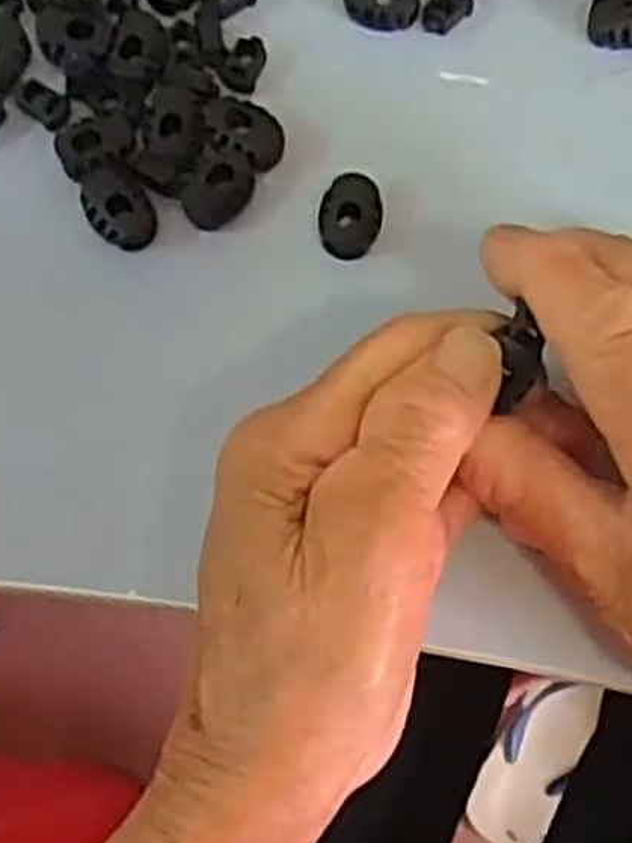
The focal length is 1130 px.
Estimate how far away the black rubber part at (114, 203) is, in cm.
30.9
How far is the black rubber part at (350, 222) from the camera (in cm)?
31.1
